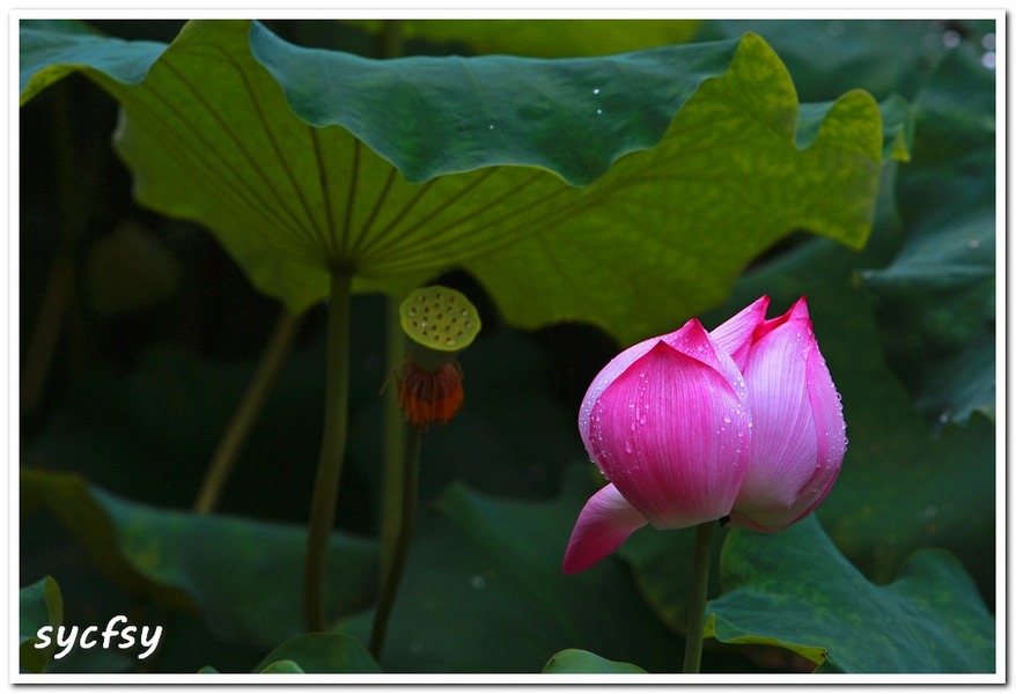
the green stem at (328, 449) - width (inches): 0.5
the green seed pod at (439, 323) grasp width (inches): 1.7
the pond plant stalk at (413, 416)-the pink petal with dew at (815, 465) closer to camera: pink petal with dew
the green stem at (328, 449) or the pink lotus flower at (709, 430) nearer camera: pink lotus flower
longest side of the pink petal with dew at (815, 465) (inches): 3.8
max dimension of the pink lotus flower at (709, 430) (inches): 5.7
